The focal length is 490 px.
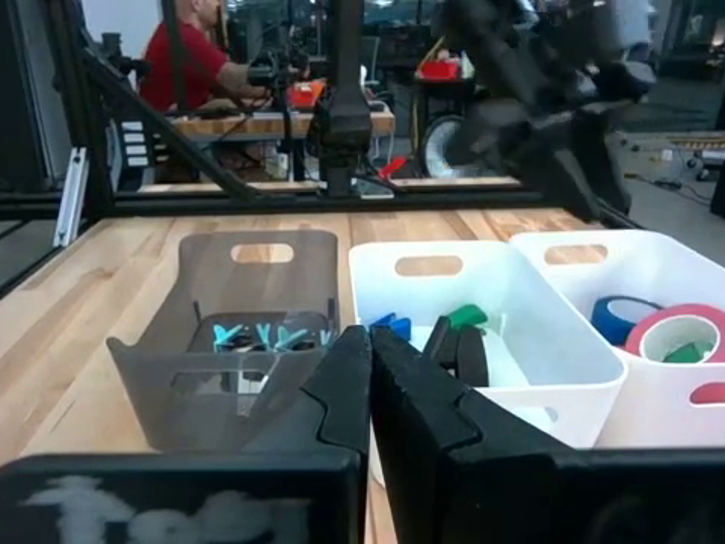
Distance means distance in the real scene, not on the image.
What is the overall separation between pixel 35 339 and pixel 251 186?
0.414 meters

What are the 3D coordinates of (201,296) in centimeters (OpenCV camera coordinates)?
(-15.1, 2.3, 45.1)

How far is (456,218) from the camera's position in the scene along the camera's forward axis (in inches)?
28.80

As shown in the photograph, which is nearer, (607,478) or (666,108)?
(607,478)

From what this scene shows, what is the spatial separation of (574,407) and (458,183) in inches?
24.89

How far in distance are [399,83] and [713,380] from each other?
12.435 ft

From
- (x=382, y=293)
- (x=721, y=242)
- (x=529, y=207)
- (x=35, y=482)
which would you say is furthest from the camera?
(x=721, y=242)

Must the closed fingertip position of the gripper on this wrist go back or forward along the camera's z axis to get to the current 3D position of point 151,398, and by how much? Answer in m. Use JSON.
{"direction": "forward", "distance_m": 0.174}

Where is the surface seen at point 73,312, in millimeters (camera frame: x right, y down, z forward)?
(-287, 40, 467)

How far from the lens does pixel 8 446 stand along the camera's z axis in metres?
0.304

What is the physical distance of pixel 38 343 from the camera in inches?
16.24

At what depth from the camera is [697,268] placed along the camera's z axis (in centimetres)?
40.7

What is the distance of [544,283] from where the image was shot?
356mm

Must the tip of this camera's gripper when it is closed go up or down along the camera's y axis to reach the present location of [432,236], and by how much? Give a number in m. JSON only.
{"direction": "up", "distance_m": 0.066}

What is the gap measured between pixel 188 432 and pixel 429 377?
26.2 centimetres

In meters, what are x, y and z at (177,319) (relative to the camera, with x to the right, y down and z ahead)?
(-0.152, 0.039, 0.393)

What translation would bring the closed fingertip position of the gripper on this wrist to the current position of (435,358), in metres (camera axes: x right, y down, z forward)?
(0.048, 0.043, 0.243)

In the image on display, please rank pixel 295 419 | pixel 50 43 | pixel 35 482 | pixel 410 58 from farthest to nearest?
pixel 410 58
pixel 50 43
pixel 295 419
pixel 35 482

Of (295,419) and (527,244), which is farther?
(527,244)

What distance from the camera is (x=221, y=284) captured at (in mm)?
456

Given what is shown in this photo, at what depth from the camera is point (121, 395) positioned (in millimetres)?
355

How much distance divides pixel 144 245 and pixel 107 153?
0.593 feet

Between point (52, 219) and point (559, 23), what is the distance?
713 mm

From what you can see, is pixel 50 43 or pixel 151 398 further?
pixel 50 43

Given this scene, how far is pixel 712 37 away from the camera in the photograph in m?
3.673

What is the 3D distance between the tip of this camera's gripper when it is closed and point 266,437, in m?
0.052

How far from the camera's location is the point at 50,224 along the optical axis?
2.337ft
